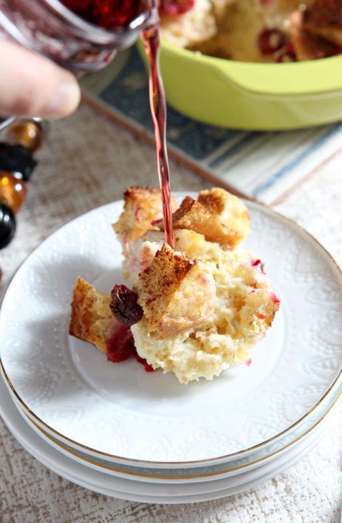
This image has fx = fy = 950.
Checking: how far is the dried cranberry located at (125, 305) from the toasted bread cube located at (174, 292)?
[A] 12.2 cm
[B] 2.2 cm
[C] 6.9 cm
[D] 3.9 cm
B
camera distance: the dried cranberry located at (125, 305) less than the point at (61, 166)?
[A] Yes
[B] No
A
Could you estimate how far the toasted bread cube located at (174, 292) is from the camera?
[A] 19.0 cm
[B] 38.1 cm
B
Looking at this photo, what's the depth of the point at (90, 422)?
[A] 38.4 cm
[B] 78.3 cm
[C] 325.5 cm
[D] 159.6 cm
A
